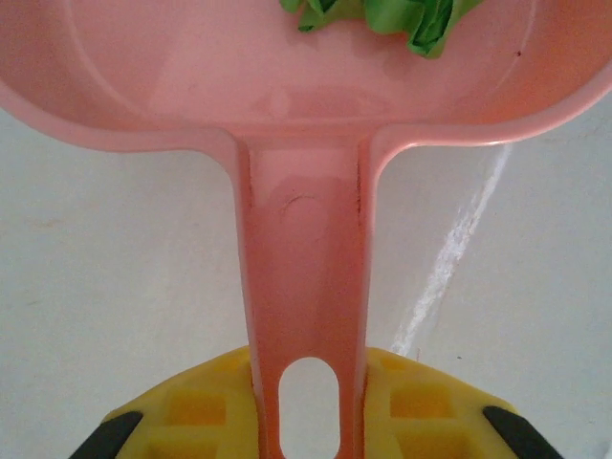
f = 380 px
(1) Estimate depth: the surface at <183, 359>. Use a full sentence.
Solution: From the viewpoint of this photo, the surface at <183, 359> is 14.7 cm away.
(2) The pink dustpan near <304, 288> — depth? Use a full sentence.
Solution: The camera is separated from the pink dustpan near <304, 288> by 7.6 cm.
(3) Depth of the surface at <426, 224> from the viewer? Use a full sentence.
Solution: The surface at <426, 224> sits 13.7 cm from the camera.
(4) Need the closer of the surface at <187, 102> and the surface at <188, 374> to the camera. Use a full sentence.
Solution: Between the surface at <187, 102> and the surface at <188, 374>, the one closer to the camera is the surface at <188, 374>.
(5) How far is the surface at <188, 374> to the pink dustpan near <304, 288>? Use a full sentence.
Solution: Measured in 3D, the distance from the surface at <188, 374> to the pink dustpan near <304, 288> is 2.9 cm.
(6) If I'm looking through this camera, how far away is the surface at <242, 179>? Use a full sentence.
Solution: The surface at <242, 179> has a depth from the camera of 6.9 cm.
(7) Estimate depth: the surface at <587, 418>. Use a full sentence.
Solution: Along the camera's viewing axis, the surface at <587, 418> is 14.6 cm out.
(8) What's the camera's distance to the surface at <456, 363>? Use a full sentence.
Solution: Looking through the camera, the surface at <456, 363> is about 14.4 cm away.
